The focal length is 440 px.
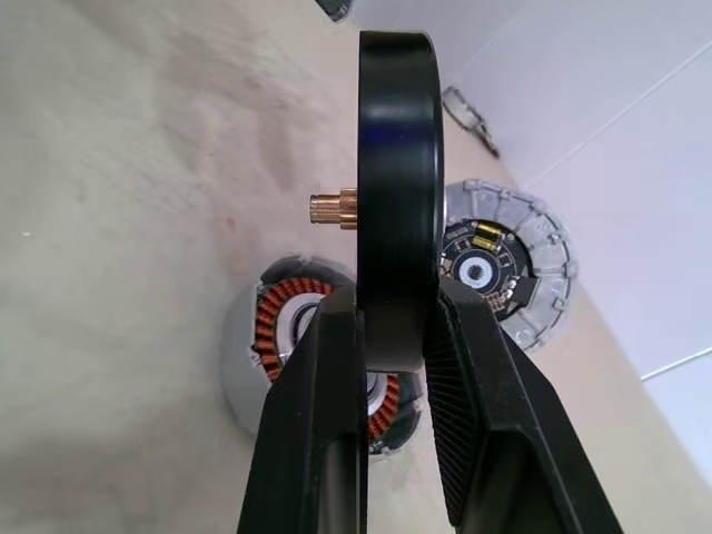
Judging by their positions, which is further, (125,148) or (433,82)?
(125,148)

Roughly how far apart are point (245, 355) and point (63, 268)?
7.5 cm

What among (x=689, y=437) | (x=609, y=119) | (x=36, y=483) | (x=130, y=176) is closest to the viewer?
(x=36, y=483)

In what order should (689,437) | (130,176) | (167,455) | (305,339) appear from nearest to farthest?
1. (305,339)
2. (167,455)
3. (130,176)
4. (689,437)

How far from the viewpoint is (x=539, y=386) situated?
0.066 m

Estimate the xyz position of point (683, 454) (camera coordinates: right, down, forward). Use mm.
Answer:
(394, 225, 515)

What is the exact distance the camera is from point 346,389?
0.064 metres

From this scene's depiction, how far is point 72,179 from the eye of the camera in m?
0.187

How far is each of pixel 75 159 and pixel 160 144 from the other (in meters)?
0.049

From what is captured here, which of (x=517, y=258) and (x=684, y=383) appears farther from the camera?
(x=684, y=383)

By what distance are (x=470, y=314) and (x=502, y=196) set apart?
135mm

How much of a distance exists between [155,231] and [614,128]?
0.783 meters

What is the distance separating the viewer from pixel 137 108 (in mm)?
239

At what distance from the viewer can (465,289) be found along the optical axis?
86 mm

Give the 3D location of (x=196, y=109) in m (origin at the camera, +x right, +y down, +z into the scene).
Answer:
(-0.097, -0.097, 0.274)

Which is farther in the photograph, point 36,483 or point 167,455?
point 167,455

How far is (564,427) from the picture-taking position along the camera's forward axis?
61 millimetres

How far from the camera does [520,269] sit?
19.4cm

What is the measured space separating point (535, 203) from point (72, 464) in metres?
0.195

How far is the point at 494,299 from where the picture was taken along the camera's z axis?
198mm

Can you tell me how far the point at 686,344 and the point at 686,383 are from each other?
51 mm

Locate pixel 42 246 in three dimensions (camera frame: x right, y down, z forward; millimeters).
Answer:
(-115, -7, 162)

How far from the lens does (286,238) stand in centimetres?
25.6
